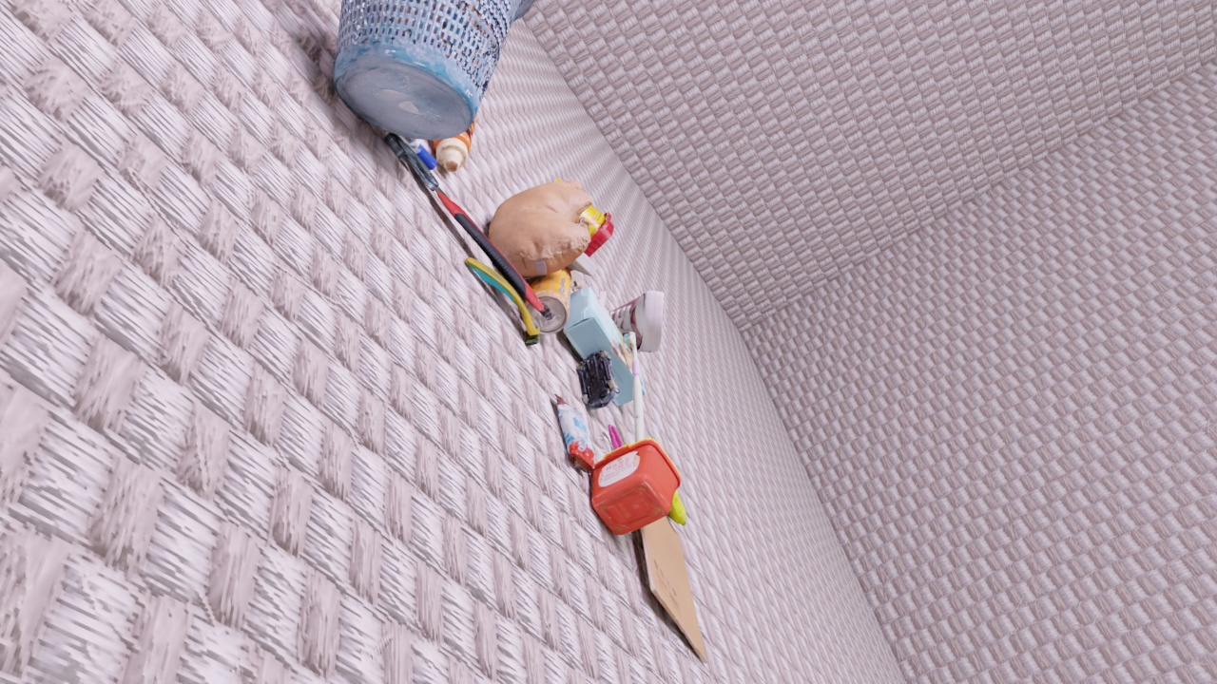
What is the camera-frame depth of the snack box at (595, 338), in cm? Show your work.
Edges: (570, 305), (632, 394)
Real span across the view ≈ 15.7 cm
Apparent span = √((632 - 570)² + (394 - 305)²) = 108 px
Focal length ≈ 870 px
Distance = focal length × real span / apparent span = 870 × 15.7 / 108 = 126.5 cm
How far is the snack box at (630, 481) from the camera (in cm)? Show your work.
Edges: (591, 507), (675, 467)
Real span across the view ≈ 10.4 cm
Apparent span = √((675 - 591)² + (507 - 467)²) = 93 px
Distance = focal length × real span / apparent span = 870 × 10.4 / 93 = 97.3 cm
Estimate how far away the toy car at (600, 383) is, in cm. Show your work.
Edges: (590, 354), (604, 407)
Real span across the view ≈ 7.3 cm
Apparent span = √((604 - 590)² + (407 - 354)²) = 55 px
Distance = focal length × real span / apparent span = 870 × 7.3 / 55 = 115.5 cm
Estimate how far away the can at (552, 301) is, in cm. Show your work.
Edges: (551, 273), (551, 333)
Real span across the view ≈ 8.1 cm
Apparent span = 333 - 273 = 60 px
Distance = focal length × real span / apparent span = 870 × 8.1 / 60 = 117.5 cm
